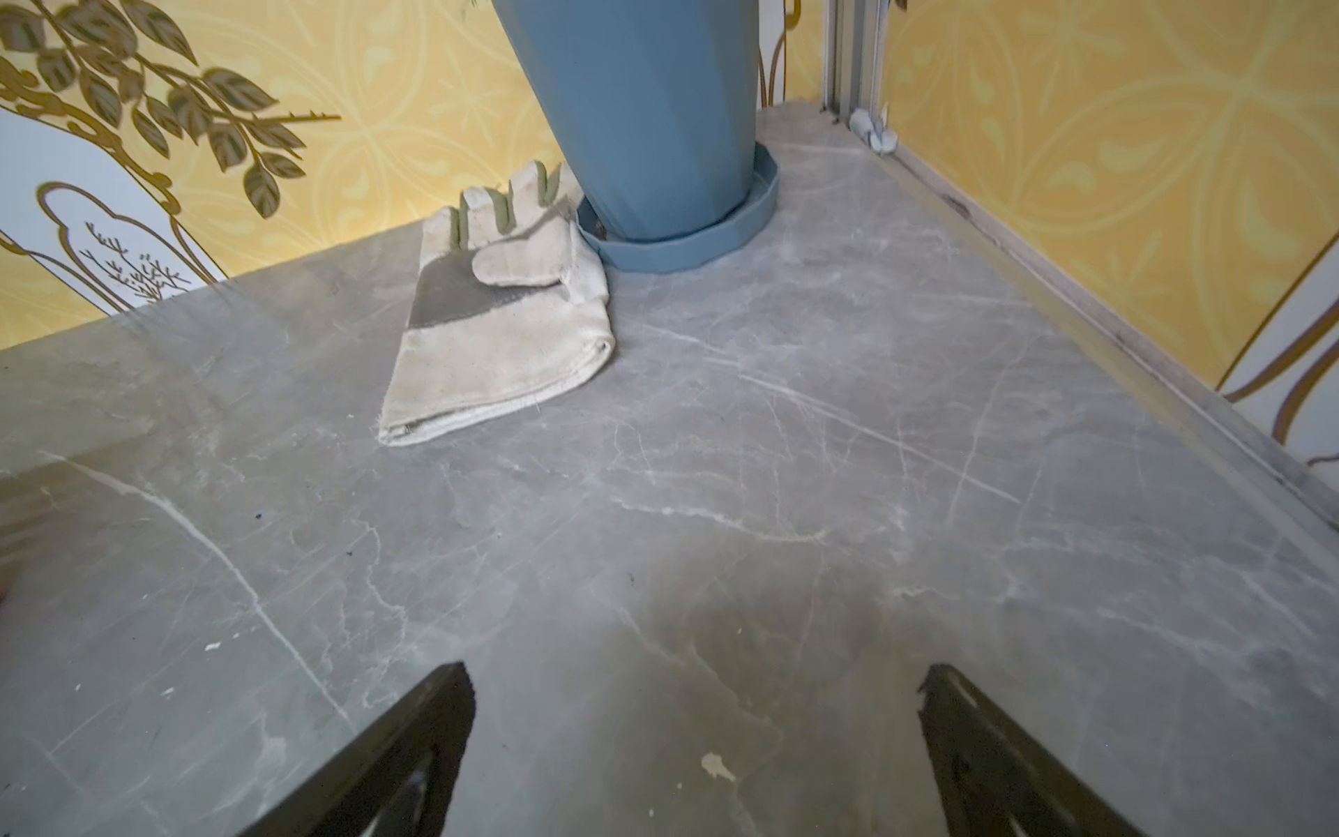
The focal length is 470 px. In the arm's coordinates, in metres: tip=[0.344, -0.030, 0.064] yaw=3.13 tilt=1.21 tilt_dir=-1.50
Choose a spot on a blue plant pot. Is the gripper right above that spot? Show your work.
Blue plant pot: at (639, 71)
Where the gripper would land: (726, 750)
Error right in the picture ≈ -0.016 m
Error up in the picture ≈ 0.237 m
Picture right, in the arm's axes = (cos(yaw), sin(yaw)) = (cos(3.13), sin(3.13)) = (-1.000, 0.012)
Picture up, in the arm's axes = (-sin(yaw), cos(yaw)) = (-0.012, -1.000)
Move = error right * picture right + error up * picture up = -0.016 * (-1.000, 0.012) + 0.237 * (-0.012, -1.000) = (0.013, -0.237) m
New position = tip + move = (0.344, -0.030) + (0.013, -0.237) = (0.357, -0.267) m
Length of the move = sqrt(0.013^2 + (-0.237)^2) = 0.237 m
Lined up (within 0.02 m)? 0.237 >= 0.02, so no
